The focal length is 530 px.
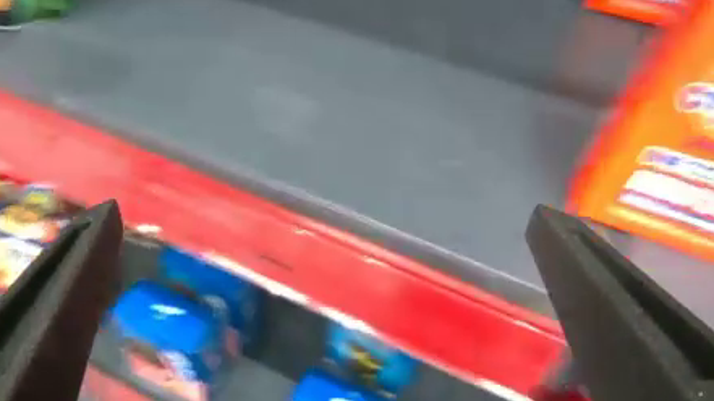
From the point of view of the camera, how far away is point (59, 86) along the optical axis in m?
0.26

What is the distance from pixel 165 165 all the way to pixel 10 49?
0.14 m

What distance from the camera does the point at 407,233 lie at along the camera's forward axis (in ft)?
0.70

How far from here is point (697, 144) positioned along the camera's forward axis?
0.638 ft

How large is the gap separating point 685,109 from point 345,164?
0.405ft

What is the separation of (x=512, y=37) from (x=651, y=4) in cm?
8.9

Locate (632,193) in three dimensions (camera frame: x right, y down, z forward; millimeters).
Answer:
(102, -2, 215)

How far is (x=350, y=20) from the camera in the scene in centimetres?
32.8

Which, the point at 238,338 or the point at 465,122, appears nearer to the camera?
the point at 465,122

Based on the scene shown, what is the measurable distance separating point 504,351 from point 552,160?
0.10m

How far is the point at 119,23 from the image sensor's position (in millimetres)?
306

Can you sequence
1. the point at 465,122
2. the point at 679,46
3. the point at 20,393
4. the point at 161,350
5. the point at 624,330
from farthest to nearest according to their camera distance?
1. the point at 161,350
2. the point at 465,122
3. the point at 679,46
4. the point at 624,330
5. the point at 20,393

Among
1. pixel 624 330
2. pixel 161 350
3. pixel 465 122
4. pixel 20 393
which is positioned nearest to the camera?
pixel 20 393

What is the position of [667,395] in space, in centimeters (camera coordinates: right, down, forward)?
(4.5, 2.9, 8.1)

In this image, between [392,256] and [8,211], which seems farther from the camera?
[8,211]

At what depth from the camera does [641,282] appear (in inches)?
3.87

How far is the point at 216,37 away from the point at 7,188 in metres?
0.45

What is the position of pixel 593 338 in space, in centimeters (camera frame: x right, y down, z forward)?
(4.3, 2.6, 10.2)

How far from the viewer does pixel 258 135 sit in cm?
24.9

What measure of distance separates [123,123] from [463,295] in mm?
172

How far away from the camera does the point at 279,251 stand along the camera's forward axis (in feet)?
0.74

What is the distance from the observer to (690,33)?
0.18 m

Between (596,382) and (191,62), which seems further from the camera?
(191,62)
